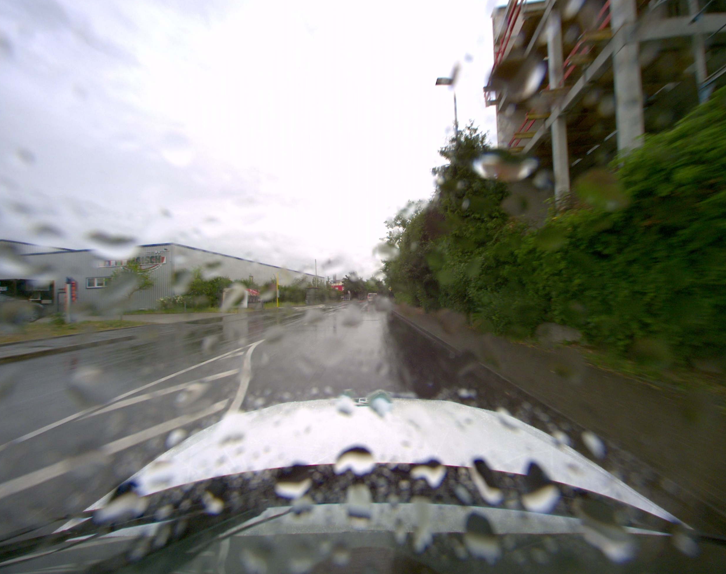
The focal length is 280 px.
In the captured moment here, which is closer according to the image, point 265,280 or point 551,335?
point 551,335

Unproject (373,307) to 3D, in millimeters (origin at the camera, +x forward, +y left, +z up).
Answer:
(49942, -1866, -3578)

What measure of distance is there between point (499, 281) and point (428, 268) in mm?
6677

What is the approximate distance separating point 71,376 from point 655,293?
19.1m

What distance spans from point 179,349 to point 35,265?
697 inches

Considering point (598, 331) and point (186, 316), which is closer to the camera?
point (598, 331)

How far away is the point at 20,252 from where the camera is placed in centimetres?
3026

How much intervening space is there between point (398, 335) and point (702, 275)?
7.13 m

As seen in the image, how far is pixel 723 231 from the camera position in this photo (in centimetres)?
337

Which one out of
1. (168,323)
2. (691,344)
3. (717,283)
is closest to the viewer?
(717,283)

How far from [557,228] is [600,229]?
1145 millimetres

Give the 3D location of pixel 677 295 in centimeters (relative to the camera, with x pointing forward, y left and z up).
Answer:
(404, -446, -12)

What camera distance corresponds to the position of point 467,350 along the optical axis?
21.5 ft

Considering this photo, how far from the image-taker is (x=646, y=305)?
4.50 metres

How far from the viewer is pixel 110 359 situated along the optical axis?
26.0m

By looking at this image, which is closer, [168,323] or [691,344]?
[691,344]

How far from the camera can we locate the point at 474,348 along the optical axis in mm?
6859

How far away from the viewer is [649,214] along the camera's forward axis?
414cm

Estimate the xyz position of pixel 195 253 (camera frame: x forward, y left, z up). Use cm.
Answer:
(2794, 1650, 324)

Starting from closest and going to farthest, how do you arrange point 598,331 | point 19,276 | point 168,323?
point 598,331 → point 168,323 → point 19,276

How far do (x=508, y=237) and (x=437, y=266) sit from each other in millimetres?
5324

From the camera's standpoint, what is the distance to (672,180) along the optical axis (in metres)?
3.61

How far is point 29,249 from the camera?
3101 centimetres
